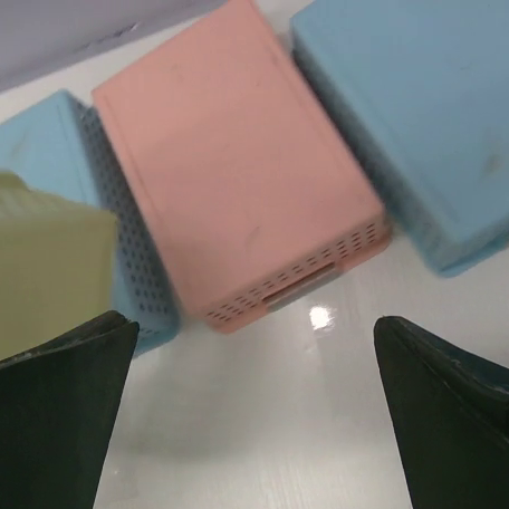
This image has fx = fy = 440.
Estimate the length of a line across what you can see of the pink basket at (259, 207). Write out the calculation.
Real size ≈ 27.4 cm
Opposite edges: (158, 48), (304, 290)
Apparent size = √((304 - 158)² + (290 - 48)²) = 283 px
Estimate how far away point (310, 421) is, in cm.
41.8
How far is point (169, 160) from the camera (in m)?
0.402
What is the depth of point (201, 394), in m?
0.443
